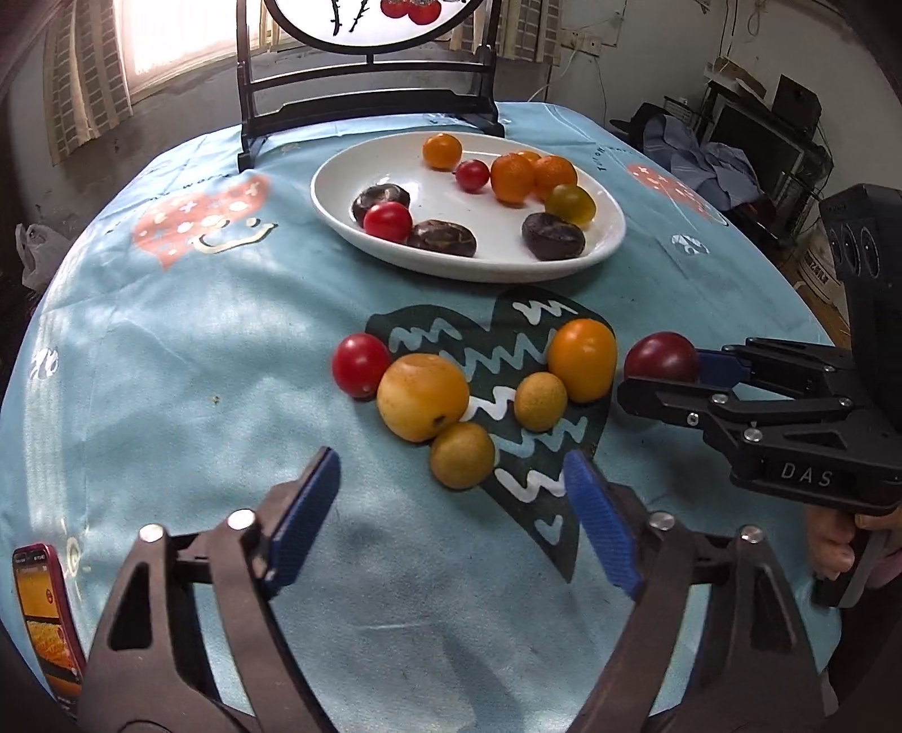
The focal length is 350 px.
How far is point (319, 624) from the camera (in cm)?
9.9
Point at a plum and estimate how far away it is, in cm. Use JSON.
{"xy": [661, 356], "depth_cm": 13.3}
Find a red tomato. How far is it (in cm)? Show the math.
Position in the image: (359, 365)
Edge pixels: (345, 393), (373, 336)
Apparent span = √((373 - 345)² + (393 - 336)²) = 64 px
Real span ≈ 3.0 cm
Depth = focal length · real span / apparent span = 350 · 3.0 / 64 = 16.4 cm
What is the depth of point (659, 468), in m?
0.15
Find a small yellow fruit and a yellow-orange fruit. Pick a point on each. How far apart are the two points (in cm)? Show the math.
Small yellow fruit: at (463, 455), depth ≈ 12.9 cm
Yellow-orange fruit: at (423, 396), depth ≈ 13.7 cm
Gap in the image plane ≈ 2.7 cm
Depth gap = 13.7 - 12.9 = 0.8 cm
Straight-line distance = √(gap in the image plane² + depth gap²) = √(2.7² + 0.8²) = 2.8 cm
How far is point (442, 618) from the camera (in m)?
0.11
